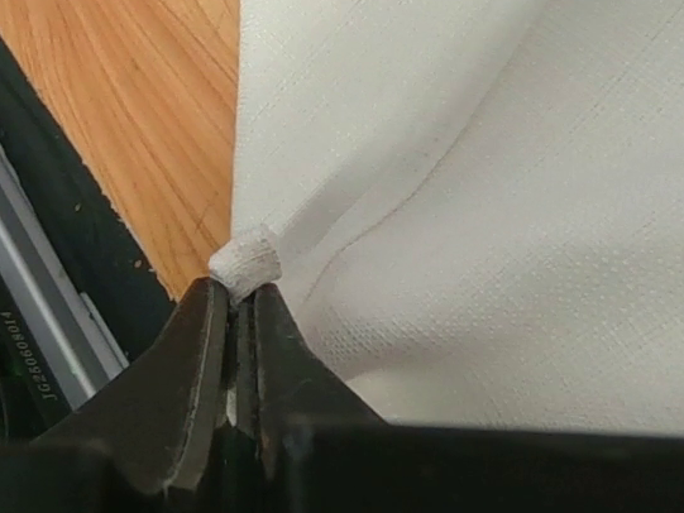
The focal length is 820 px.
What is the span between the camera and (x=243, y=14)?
20.0 centimetres

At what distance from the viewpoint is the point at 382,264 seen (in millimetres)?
173

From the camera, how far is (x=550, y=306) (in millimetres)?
156

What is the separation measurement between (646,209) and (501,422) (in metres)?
0.048

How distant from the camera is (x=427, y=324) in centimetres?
16.6

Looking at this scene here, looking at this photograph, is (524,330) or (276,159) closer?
(524,330)

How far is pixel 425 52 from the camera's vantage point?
17.3cm

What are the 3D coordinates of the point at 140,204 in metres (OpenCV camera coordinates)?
(-0.056, -0.015, 0.220)

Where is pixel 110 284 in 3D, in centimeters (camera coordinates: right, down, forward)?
(-6.8, 0.8, 23.4)

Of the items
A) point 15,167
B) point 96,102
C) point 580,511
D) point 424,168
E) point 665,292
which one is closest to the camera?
point 580,511

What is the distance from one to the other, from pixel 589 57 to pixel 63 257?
6.46 inches

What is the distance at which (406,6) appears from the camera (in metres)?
0.178

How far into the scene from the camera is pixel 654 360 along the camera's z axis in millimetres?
150

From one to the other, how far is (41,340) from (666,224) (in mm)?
171

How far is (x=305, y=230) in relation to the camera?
0.180 meters

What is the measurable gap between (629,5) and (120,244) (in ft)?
0.469

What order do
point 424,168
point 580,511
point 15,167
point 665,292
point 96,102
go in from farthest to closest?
point 15,167 → point 96,102 → point 424,168 → point 665,292 → point 580,511

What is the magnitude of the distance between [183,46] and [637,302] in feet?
0.429

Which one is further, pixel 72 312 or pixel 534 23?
pixel 72 312

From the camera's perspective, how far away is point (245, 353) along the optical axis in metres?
0.108

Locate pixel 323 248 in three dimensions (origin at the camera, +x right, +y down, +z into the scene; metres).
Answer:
(-0.005, -0.002, 0.181)

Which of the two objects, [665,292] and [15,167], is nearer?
[665,292]

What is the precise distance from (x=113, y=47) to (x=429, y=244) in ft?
0.389
